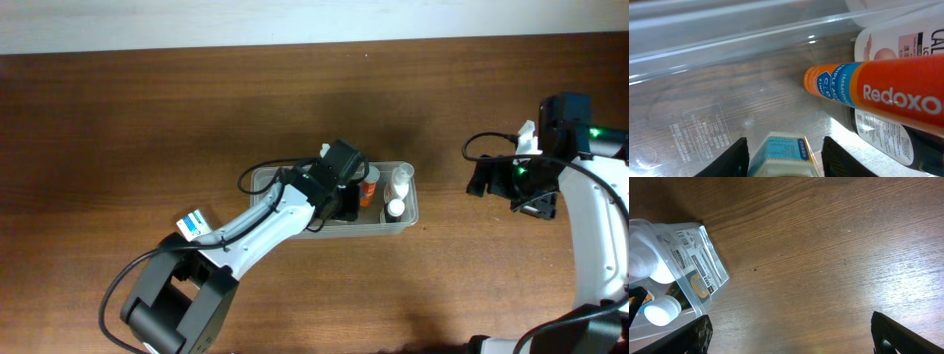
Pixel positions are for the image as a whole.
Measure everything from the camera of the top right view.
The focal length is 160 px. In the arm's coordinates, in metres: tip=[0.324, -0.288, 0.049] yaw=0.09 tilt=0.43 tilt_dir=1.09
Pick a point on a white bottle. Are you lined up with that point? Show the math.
White bottle: at (900, 41)
Going straight down, the gripper lands at: (785, 145)
Gap right in the picture: about 0.087 m
Gap up in the picture: about 0.067 m
Picture right, in the arm's axes = (cos(yaw), sin(yaw)) = (cos(0.09), sin(0.09)) = (0.996, 0.090)
Picture up, in the arm's axes = (-sin(yaw), cos(yaw)) = (-0.090, 0.996)
Move = gap right * picture right + gap up * picture up = 0.087 * (0.996, 0.090) + 0.067 * (-0.090, 0.996) = (0.081, 0.075) m
Goal = tip + move = (0.324, -0.288) + (0.081, 0.075) = (0.405, -0.213) m
Length of the move = sqrt(0.081^2 + 0.075^2) = 0.110 m
Lined up (within 0.02 m)? 0.110 >= 0.02, so no
